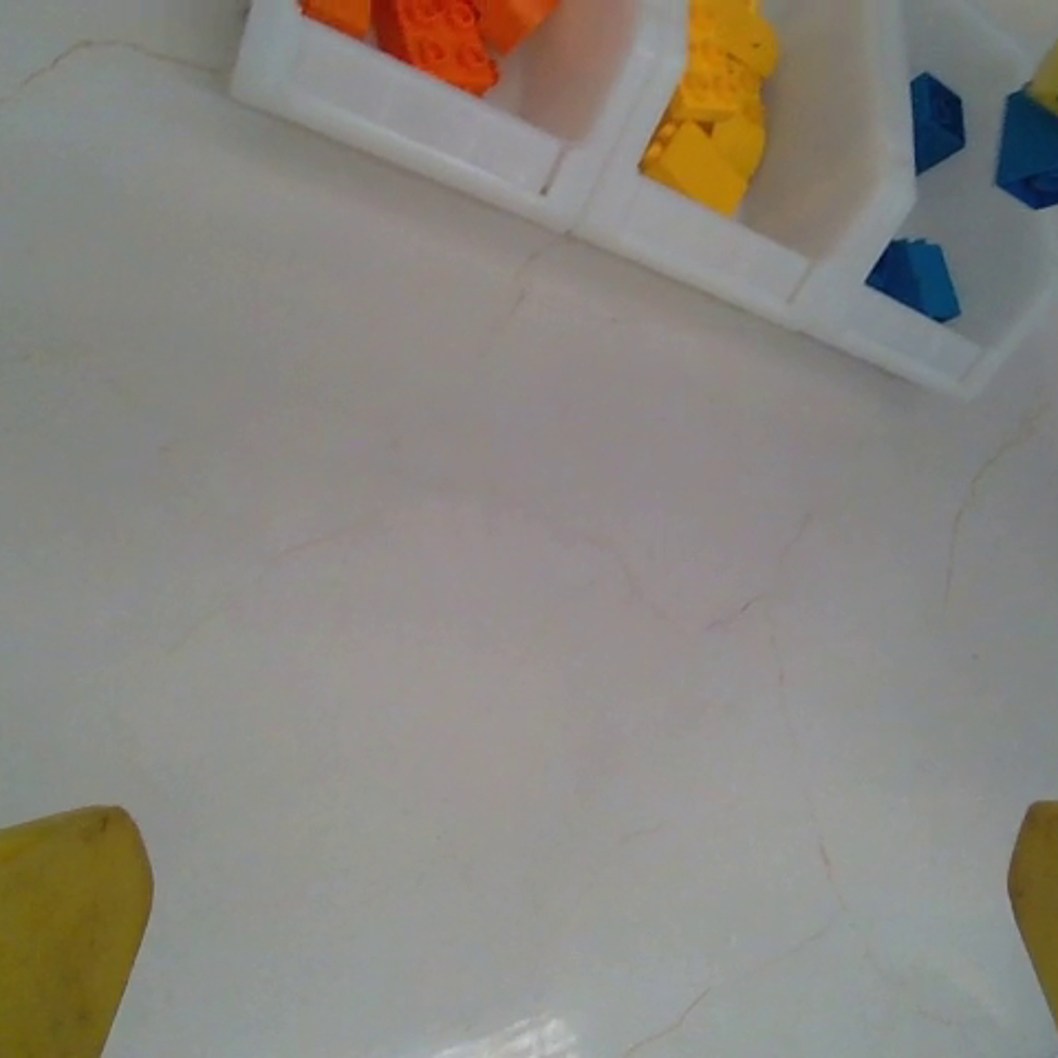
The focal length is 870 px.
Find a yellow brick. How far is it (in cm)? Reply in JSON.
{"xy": [691, 166], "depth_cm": 34.8}
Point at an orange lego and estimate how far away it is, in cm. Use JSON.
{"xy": [433, 34], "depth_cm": 30.7}
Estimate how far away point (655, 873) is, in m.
0.311
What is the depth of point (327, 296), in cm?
28.8
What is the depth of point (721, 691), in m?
0.345
